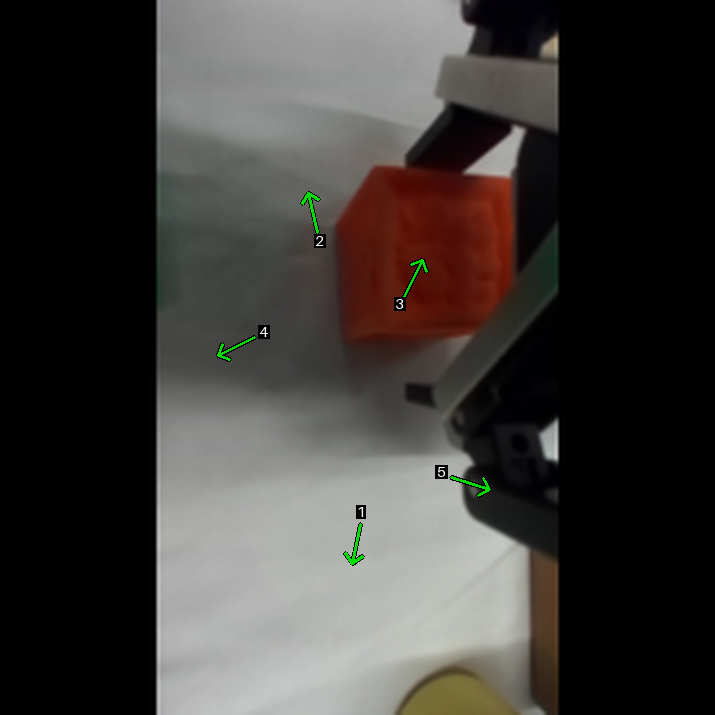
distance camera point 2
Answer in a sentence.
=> Point 2 is at a depth of 17 centimetres.
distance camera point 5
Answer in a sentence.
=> From where the picture was taken, point 5 is about 9 centimetres away.
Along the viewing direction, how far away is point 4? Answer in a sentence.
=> Seen from the camera, point 4 lies at a depth of 16 centimetres.
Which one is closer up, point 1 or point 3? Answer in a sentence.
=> Between point 1 and point 3, the lens is nearest to point 3.
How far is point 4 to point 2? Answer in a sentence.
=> As the crow flies, point 4 to point 2 is 8 centimetres.
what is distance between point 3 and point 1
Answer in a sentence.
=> Between point 3 and point 1, the distance is 13 centimetres.
